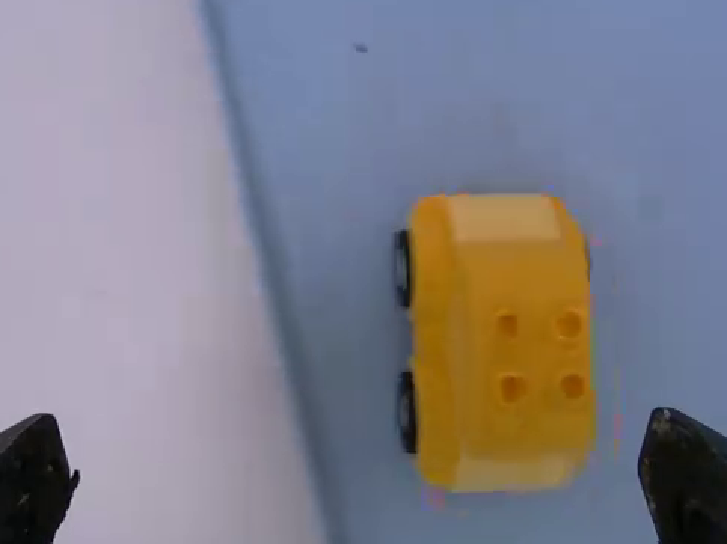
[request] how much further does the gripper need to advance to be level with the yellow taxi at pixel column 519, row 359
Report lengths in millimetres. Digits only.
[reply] 59
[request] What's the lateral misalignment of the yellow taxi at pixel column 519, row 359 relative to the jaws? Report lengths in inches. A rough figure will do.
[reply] 2 right
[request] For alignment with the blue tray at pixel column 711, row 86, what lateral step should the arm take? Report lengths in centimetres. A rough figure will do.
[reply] 14 right
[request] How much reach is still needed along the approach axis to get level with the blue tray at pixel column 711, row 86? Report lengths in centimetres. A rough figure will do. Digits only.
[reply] 17
